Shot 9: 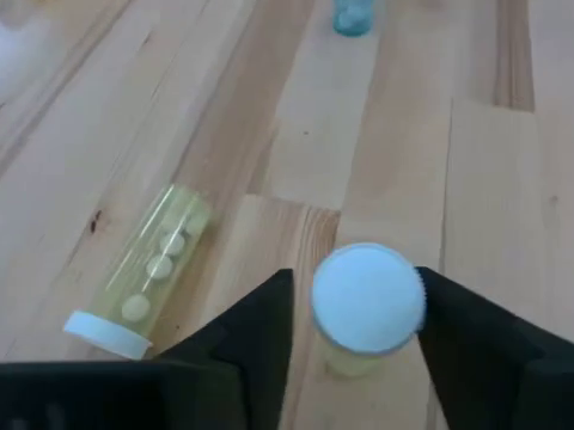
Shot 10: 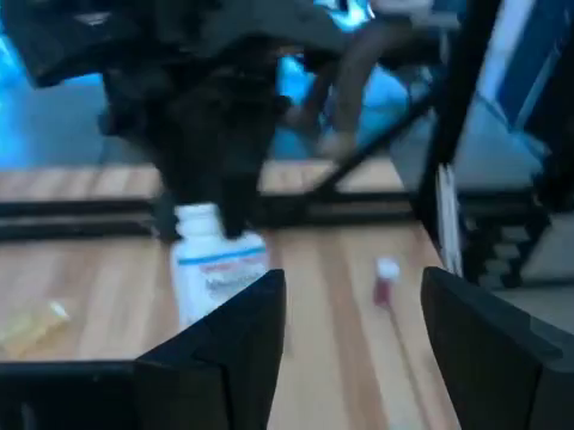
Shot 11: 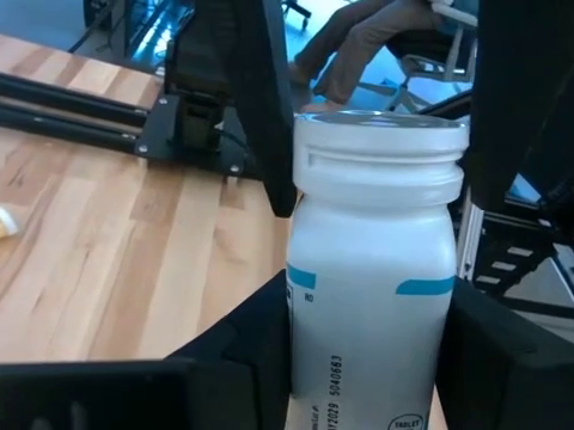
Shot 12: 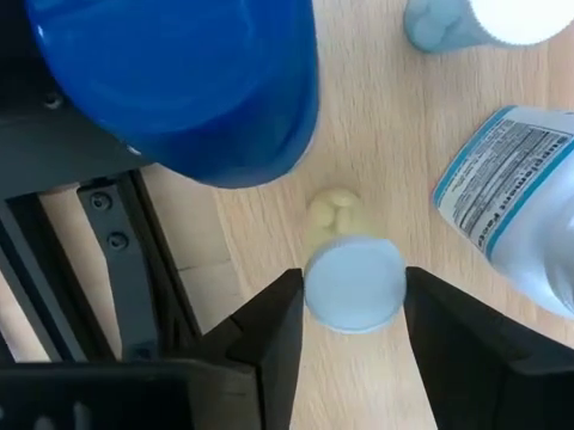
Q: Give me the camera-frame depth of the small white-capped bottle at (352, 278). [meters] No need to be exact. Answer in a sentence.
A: From the viewpoint of this photo, the small white-capped bottle at (352, 278) is 0.10 m away.
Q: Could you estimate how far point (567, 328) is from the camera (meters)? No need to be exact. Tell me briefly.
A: Measured from the camera, point (567, 328) is 0.17 m away.
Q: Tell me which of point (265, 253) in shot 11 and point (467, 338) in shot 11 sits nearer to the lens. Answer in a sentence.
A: Of point (265, 253) in shot 11 and point (467, 338) in shot 11, the lower depth value goes to point (467, 338) in shot 11.
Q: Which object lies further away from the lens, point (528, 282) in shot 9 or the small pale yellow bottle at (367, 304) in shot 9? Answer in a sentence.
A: Of the pair point (528, 282) in shot 9 and the small pale yellow bottle at (367, 304) in shot 9, the one farther out is point (528, 282) in shot 9.
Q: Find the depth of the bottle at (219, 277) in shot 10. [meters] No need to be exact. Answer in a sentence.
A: The depth of the bottle at (219, 277) in shot 10 is 0.21 m.
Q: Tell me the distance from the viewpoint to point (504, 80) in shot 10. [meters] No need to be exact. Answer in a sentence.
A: Relative to the camera, point (504, 80) in shot 10 sits at a depth of 2.78 m.
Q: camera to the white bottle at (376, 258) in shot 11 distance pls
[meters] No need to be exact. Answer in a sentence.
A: Looking through the camera, the white bottle at (376, 258) in shot 11 is about 0.07 m away.
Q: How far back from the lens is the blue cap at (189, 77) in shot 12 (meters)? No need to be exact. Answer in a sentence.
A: The camera sees the blue cap at (189, 77) in shot 12 at a depth of 0.06 m.
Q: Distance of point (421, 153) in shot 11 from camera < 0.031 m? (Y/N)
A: N
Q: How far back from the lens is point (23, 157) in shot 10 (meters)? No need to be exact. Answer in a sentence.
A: The camera sees point (23, 157) in shot 10 at a depth of 2.24 m.
